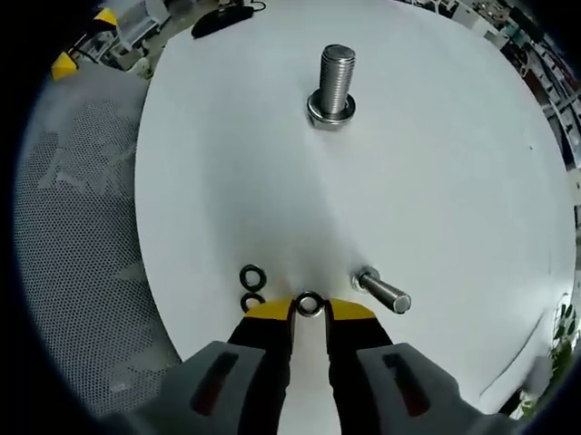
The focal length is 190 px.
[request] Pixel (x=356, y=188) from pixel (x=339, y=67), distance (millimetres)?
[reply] 82 millimeters
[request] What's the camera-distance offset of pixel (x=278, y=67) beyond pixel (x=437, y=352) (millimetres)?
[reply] 41 millimeters
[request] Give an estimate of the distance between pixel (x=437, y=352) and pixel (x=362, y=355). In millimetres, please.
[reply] 136 millimeters
